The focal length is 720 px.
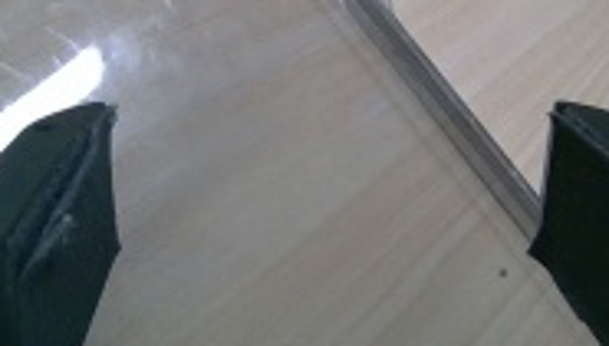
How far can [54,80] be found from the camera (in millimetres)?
150

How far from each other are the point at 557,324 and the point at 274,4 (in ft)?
0.363

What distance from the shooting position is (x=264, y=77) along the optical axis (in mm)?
177

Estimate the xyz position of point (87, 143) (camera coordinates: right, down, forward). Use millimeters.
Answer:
(-27, -4, 88)

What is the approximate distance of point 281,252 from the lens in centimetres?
16.2

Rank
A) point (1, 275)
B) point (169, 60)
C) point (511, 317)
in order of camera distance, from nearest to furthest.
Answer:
point (1, 275), point (169, 60), point (511, 317)

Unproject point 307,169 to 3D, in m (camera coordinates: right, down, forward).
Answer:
(0.001, -0.001, 0.173)

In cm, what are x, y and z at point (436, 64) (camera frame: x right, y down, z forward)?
(3.8, -3.2, 20.9)

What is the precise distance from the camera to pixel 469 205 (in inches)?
7.57

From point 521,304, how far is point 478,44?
8.0 cm

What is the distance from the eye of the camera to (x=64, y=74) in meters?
0.152

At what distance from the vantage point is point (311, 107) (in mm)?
180

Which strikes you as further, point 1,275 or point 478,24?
point 478,24

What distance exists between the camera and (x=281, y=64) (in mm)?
180

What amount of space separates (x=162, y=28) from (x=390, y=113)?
0.210ft

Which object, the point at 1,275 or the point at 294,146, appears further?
the point at 294,146

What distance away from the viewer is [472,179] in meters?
0.196

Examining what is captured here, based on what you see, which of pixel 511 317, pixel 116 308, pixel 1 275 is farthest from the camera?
pixel 511 317

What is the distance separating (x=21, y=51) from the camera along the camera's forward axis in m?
0.149

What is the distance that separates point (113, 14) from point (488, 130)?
111 mm

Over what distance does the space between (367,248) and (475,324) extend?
3.3cm

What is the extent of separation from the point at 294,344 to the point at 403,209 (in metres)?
0.046

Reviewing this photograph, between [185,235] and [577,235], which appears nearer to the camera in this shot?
[577,235]
